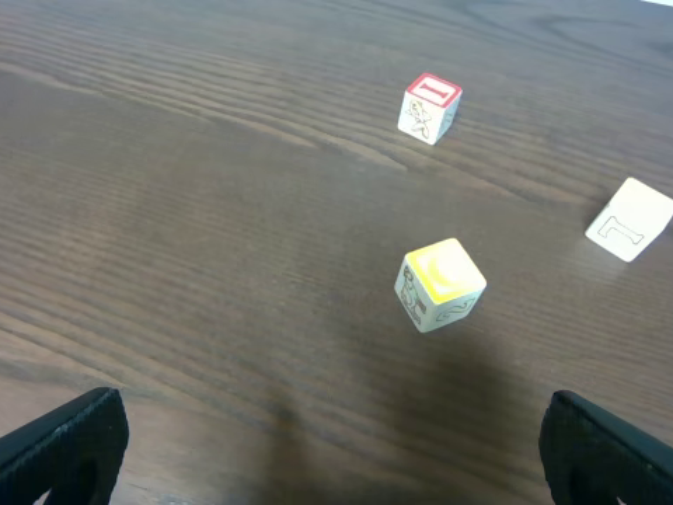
Before the grasp: does the block seen at 440,282 fit within a 2.4 centimeters grip aperture?
Answer: no
Depth to the block seen at 440,282, please. (in centimetres)
Answer: 21.0 centimeters
